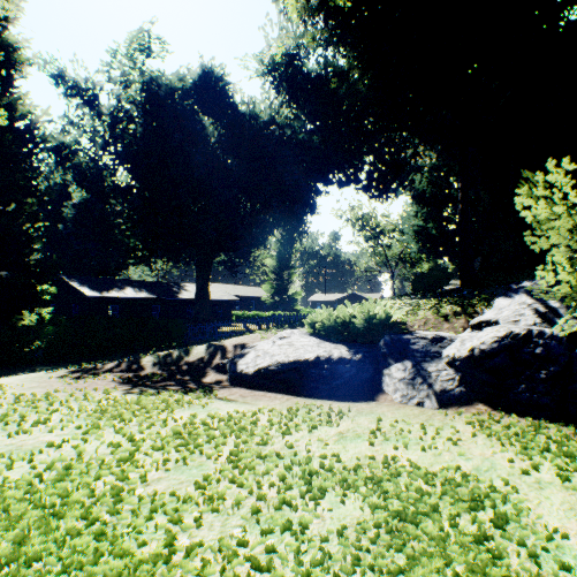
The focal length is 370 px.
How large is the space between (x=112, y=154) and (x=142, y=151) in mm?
3025

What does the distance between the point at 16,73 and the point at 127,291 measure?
22.6 m

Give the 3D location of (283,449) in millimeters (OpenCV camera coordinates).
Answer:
(-59, 2388, 5357)

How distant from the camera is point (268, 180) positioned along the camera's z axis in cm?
3476

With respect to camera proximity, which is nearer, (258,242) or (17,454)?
(17,454)

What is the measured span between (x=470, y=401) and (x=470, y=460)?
2.99m

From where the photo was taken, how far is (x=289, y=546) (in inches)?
125

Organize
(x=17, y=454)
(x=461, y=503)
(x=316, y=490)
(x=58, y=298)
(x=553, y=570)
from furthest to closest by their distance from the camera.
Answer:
(x=58, y=298) → (x=17, y=454) → (x=316, y=490) → (x=461, y=503) → (x=553, y=570)

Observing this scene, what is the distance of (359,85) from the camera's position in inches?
804

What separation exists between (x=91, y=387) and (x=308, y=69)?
2683 cm

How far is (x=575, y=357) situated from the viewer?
699 cm

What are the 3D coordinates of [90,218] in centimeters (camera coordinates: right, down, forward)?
(-1913, -673, 3733)

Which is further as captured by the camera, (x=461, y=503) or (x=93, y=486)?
(x=93, y=486)

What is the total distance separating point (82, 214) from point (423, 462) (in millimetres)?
41226

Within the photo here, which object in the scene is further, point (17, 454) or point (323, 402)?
point (323, 402)

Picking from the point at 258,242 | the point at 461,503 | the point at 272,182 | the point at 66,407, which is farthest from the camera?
the point at 258,242

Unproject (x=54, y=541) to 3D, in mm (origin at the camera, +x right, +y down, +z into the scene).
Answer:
(-2051, 2239, 3286)

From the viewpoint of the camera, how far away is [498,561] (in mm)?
2922

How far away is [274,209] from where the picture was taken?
44.3 metres

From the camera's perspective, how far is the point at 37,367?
1716 centimetres

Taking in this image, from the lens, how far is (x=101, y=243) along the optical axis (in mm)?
36418

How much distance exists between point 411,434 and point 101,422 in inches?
213

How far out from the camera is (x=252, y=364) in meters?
9.83
